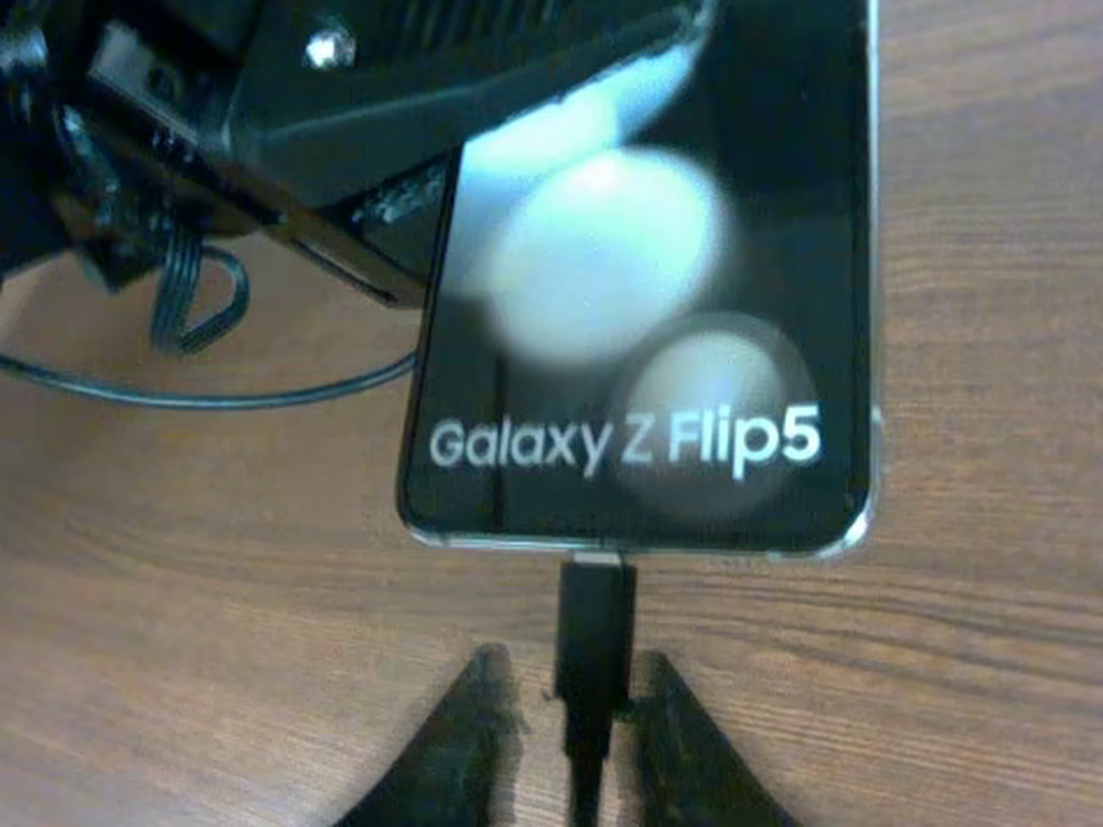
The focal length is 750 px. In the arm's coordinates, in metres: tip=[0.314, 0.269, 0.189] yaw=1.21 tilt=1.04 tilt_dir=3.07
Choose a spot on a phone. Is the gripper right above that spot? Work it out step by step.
Phone: at (643, 406)
Where the gripper would land: (582, 686)
Gap right in the picture ≈ 0.016 m
Gap up in the picture ≈ 0.029 m
Picture right, in the arm's axes = (cos(yaw), sin(yaw)) = (cos(1.21), sin(1.21)) = (0.353, 0.936)
Picture up, in the arm's axes = (-sin(yaw), cos(yaw)) = (-0.936, 0.353)
Move = gap right * picture right + gap up * picture up = 0.016 * (0.353, 0.936) + 0.029 * (-0.936, 0.353) = (-0.021, 0.025) m
Goal = tip + move = (0.314, 0.269) + (-0.021, 0.025) = (0.293, 0.294) m
Distance to move = sqrt((-0.021)^2 + 0.025^2) = 0.033 m
Lined up (within 0.02 m)? 0.033 >= 0.02, so no
